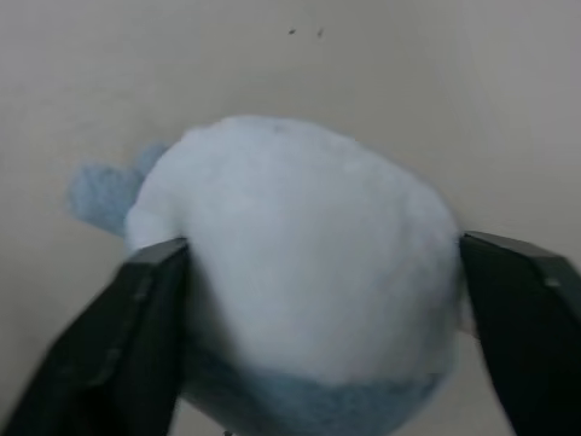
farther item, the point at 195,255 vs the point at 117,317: The point at 195,255
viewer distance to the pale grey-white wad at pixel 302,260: 8.4 cm
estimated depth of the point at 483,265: 9.0 cm
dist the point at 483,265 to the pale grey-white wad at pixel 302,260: 3.4 cm
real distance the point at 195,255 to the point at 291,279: 1.9 cm
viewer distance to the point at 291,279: 8.3 cm
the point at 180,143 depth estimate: 9.8 cm
